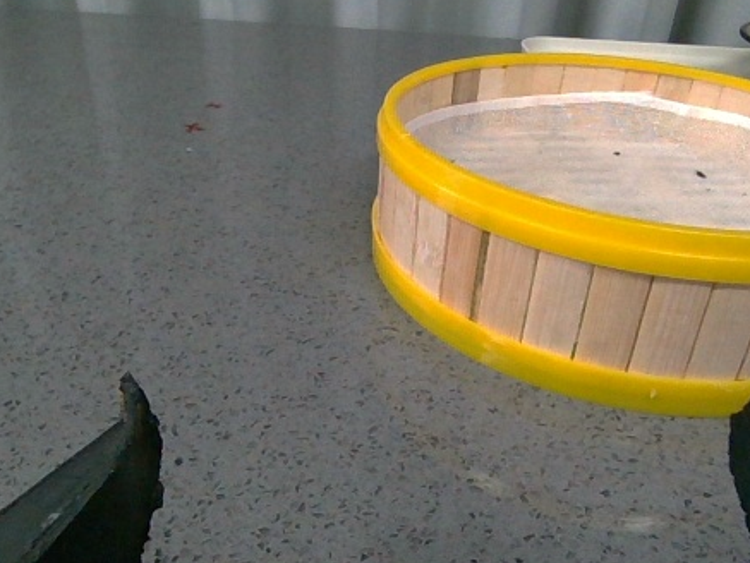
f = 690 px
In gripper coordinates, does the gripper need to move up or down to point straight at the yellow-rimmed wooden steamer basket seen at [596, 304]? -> down
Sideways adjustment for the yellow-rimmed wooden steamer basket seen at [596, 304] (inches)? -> 2.4 inches right
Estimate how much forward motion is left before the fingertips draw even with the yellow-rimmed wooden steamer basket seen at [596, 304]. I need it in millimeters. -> 106 millimeters
